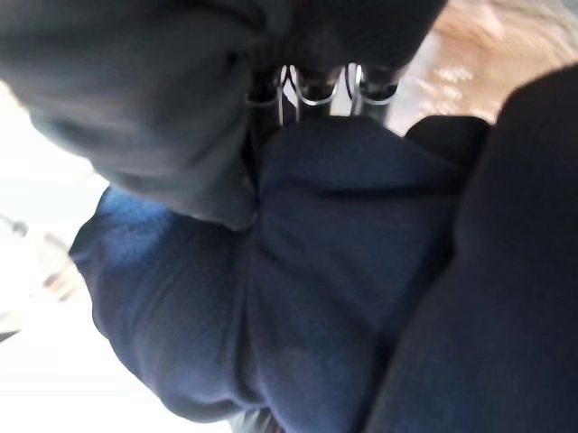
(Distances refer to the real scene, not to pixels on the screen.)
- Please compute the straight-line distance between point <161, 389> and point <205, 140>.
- 7.5 cm
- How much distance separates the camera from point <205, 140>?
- Roughly 6.5 cm.
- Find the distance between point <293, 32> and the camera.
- Roughly 6.2 cm from the viewpoint.
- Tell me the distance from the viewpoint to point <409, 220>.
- Roughly 6.1 cm from the viewpoint.
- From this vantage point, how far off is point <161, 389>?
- It's about 8.7 cm away.
